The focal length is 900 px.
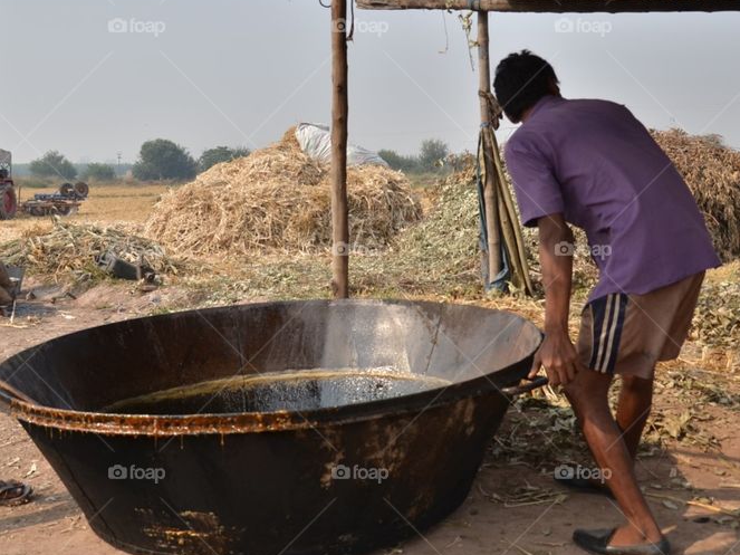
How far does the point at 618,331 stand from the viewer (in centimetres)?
323

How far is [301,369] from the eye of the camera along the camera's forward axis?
183 inches

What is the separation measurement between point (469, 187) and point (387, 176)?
418cm

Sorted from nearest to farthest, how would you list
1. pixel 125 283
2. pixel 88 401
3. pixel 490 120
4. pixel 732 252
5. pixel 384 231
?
pixel 88 401 → pixel 490 120 → pixel 125 283 → pixel 732 252 → pixel 384 231

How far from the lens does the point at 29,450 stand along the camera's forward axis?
187 inches

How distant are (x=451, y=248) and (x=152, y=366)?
258 inches

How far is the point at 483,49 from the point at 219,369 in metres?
4.65

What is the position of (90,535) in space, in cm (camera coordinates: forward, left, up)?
(355, 112, -103)

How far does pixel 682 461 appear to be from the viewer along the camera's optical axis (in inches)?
165

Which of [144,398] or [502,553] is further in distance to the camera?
[144,398]

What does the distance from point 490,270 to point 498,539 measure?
5106mm

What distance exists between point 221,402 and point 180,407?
0.21m

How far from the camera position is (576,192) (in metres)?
3.24

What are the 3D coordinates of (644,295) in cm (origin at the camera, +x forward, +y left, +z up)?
(321, -97, -6)

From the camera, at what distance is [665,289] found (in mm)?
3233

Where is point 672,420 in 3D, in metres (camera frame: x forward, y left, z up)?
(4.59, -1.53, -0.72)

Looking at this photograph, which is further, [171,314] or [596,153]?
[171,314]

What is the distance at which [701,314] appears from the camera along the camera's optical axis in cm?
685

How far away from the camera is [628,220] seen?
3160 mm

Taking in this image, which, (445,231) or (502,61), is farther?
(445,231)

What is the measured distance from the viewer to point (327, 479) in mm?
3048

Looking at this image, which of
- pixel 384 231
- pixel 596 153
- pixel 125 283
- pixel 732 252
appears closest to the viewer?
pixel 596 153

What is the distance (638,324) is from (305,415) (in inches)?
49.4
